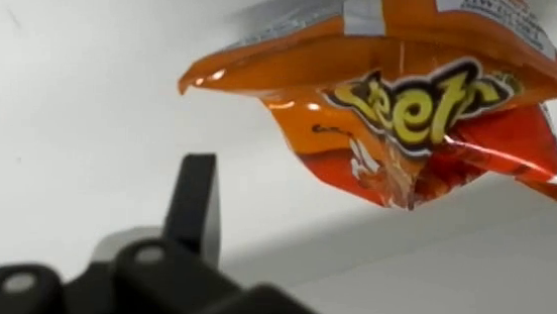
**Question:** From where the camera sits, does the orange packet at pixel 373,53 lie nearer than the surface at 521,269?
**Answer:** yes

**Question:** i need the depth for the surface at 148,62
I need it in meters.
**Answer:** 0.232 meters

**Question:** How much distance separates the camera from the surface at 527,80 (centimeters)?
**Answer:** 19.8 centimeters

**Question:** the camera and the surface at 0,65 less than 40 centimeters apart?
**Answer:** yes

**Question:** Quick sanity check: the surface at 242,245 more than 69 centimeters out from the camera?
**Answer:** no

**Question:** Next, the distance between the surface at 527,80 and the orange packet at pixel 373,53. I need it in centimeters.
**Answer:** 4.2 centimeters

